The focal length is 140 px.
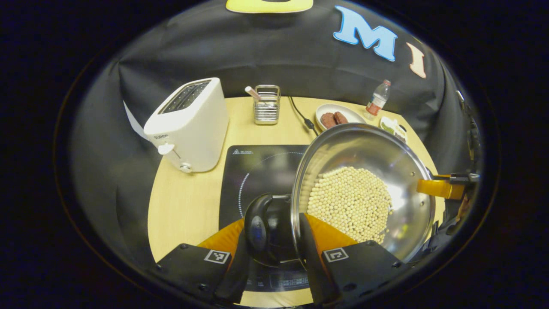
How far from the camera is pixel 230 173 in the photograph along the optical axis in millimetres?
250

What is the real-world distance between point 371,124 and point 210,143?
60.8 cm

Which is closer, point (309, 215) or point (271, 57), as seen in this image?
point (309, 215)

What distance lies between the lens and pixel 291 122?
1.420ft

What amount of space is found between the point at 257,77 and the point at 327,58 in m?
0.280

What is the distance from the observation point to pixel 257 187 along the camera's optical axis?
0.239 meters

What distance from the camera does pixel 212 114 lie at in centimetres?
25.7

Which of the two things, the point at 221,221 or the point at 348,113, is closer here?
the point at 221,221

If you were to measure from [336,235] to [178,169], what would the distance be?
1.086ft

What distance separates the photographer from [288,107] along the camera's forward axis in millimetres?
484

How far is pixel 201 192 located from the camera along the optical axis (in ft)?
0.857

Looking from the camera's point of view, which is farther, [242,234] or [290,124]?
[290,124]

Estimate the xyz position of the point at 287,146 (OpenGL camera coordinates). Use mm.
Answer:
(29, 25, -300)

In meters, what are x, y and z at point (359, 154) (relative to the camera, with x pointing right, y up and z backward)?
(0.161, 0.003, -0.224)

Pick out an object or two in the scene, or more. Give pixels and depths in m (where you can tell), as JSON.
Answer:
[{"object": "black cord", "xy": [302, 115]}, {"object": "steel pot", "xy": [364, 150], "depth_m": 0.219}, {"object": "white toaster", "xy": [188, 124], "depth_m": 0.180}, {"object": "wire basket", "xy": [266, 105]}, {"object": "black induction cooktop", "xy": [253, 171], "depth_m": 0.257}]

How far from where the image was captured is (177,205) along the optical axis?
23.4cm

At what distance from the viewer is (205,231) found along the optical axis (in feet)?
0.689

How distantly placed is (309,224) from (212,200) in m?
0.218
